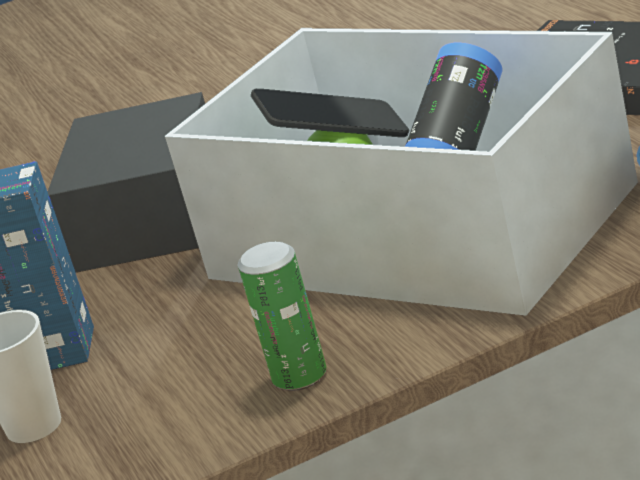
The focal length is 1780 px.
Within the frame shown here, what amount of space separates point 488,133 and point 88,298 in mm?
464

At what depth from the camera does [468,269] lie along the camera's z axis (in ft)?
5.486

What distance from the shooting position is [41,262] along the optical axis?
1.729 meters

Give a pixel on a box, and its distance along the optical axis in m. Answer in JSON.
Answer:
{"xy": [40, 267], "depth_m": 1.732}

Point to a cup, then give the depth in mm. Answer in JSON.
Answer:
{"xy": [25, 379], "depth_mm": 1639}

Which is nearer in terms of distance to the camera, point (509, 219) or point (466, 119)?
point (509, 219)

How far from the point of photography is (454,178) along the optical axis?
1.624 metres

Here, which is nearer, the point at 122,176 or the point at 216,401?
the point at 216,401

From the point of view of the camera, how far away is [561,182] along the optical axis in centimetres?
170.1

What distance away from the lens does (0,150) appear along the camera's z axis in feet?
7.669

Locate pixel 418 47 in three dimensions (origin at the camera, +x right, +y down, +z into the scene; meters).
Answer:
(0.105, -0.206, 1.898)

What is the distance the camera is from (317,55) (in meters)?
1.980

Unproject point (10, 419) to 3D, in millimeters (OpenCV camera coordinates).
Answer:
(-289, 168, 1660)

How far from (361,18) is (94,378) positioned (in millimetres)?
873

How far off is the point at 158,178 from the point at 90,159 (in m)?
0.112

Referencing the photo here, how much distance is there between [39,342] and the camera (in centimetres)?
164.5

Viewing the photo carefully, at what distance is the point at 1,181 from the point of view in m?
1.731

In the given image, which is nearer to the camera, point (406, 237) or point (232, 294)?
point (406, 237)

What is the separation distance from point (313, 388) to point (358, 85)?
45.6 cm
